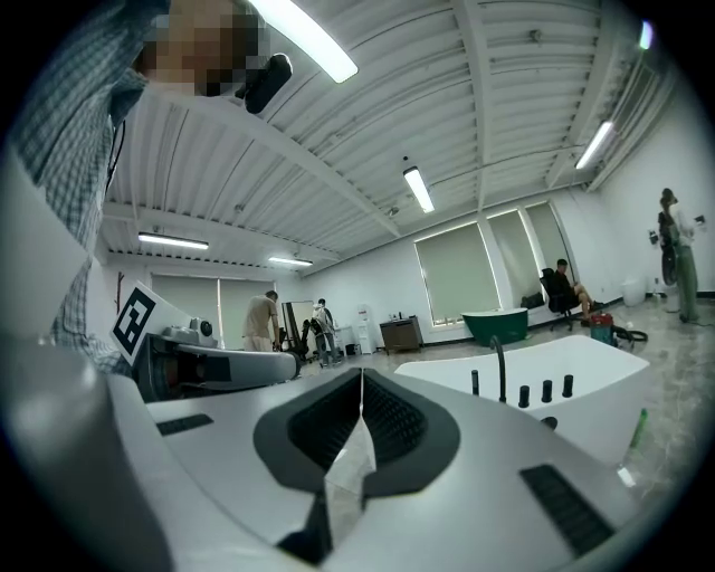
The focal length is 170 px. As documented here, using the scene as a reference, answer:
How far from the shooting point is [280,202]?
223.5 centimetres

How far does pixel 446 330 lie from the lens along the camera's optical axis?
3.50m

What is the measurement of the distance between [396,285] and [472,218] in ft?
7.87

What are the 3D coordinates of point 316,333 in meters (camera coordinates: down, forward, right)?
(1.021, 3.474, -0.942)

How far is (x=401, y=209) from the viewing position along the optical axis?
307.0 cm

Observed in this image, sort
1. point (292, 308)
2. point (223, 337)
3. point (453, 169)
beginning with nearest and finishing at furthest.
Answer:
1. point (453, 169)
2. point (223, 337)
3. point (292, 308)

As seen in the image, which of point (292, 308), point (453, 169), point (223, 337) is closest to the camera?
point (453, 169)

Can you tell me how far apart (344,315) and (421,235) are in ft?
9.88

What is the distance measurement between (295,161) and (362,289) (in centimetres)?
351.1

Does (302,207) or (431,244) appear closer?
(302,207)

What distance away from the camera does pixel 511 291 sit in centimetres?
285.9

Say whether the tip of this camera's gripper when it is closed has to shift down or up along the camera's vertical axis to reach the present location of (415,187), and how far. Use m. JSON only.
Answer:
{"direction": "up", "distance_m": 1.352}

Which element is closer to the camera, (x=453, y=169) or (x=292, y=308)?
(x=453, y=169)

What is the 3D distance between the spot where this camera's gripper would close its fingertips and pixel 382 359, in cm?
370.7

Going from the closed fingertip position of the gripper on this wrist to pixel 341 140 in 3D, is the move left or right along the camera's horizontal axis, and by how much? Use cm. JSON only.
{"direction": "left", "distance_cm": 20.0}

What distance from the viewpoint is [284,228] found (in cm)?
292.6

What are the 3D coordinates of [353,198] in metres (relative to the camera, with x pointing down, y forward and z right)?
(-1.253, 2.261, -0.104)

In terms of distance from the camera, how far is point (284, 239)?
329.9 cm

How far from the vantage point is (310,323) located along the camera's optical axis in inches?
145.14

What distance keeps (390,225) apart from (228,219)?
9.760 feet

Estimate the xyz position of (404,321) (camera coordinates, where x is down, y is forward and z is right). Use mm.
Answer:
(750, 3468, 932)

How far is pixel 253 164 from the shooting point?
1.47 m

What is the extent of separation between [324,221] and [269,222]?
990mm

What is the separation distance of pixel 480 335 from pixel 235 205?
15.104 ft

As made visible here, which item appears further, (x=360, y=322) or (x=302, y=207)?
(x=360, y=322)

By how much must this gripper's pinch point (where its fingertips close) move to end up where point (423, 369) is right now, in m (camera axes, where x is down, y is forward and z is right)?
(0.621, 1.130, 0.515)

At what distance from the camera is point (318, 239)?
12.091ft
